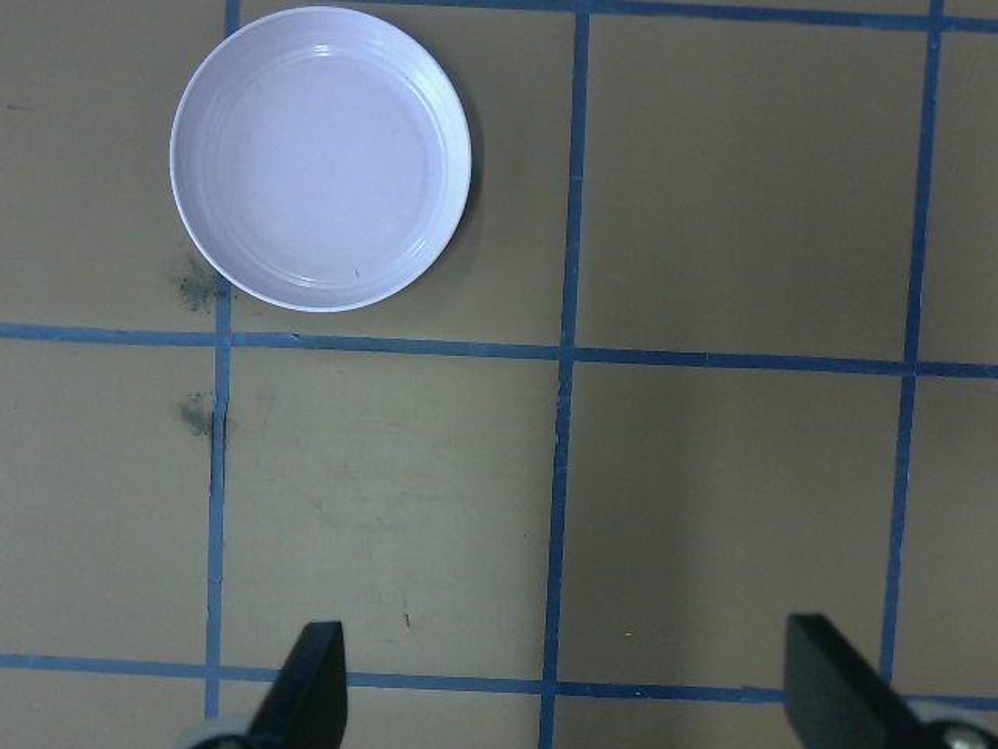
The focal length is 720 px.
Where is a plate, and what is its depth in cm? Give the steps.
Position in the image: (320, 144)
Opposite edges: (170, 159), (470, 159)
Apparent size = 470 - 170 = 300 px
True size ≈ 19.7 cm
Depth = focal length * true size / apparent size = 720 * 19.7 / 300 = 47.3 cm
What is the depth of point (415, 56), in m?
0.47
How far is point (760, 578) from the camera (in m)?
0.51
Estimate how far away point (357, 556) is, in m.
0.51
